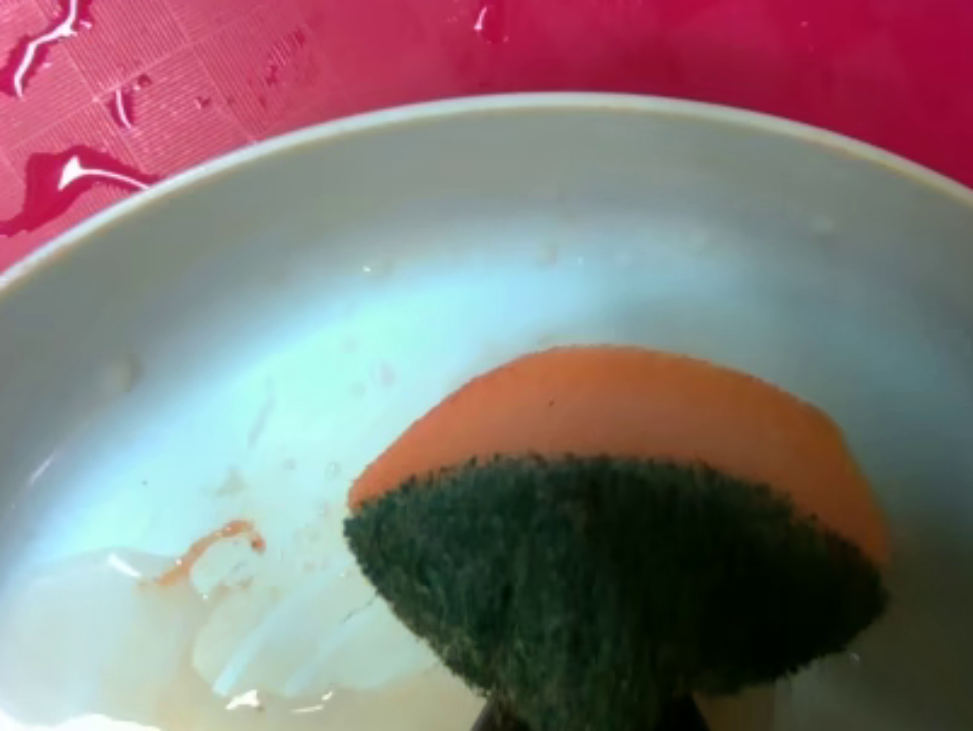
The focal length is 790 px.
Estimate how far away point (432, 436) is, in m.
0.09
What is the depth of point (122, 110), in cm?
9.2
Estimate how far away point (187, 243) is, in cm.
8.5
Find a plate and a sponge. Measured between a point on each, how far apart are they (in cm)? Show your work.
Plate: at (124, 664), depth ≈ 9.8 cm
Sponge: at (620, 533), depth ≈ 7.5 cm
Offset in the image plane ≈ 6.5 cm
Depth offset = 9.8 - 7.5 = 2.3 cm
Distance = √(offset in the image plane² + depth offset²) = √(6.5² + 2.3²) = 6.9 cm
